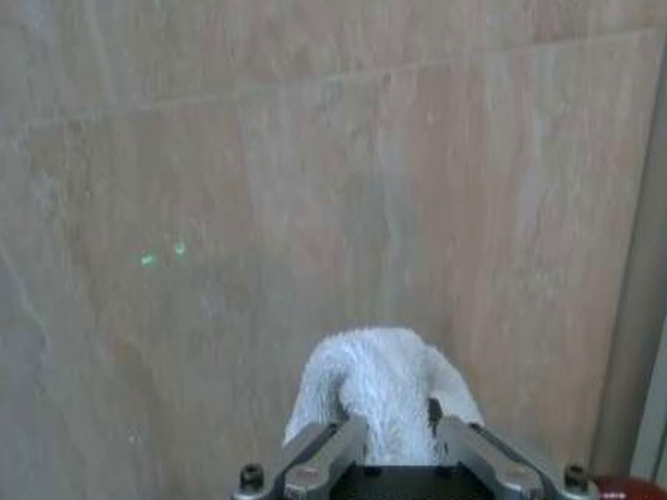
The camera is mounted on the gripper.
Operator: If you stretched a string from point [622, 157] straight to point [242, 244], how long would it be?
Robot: about 26.1 centimetres
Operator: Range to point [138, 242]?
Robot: about 31.2 centimetres
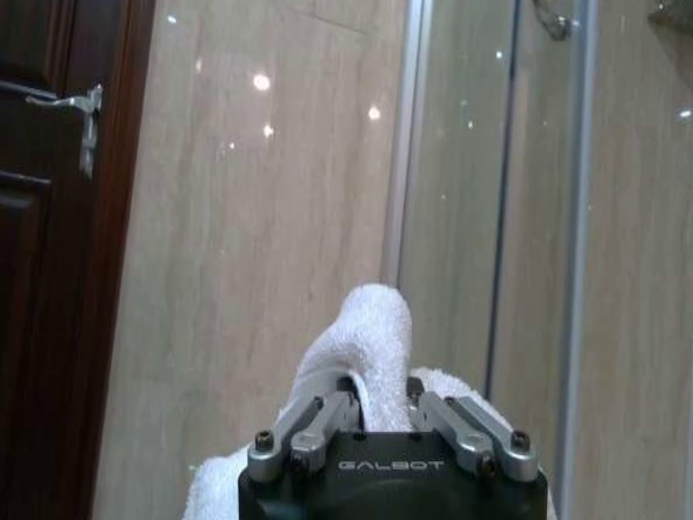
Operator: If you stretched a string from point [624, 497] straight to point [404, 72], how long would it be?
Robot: about 94.3 centimetres
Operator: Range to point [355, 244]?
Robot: about 83.9 centimetres
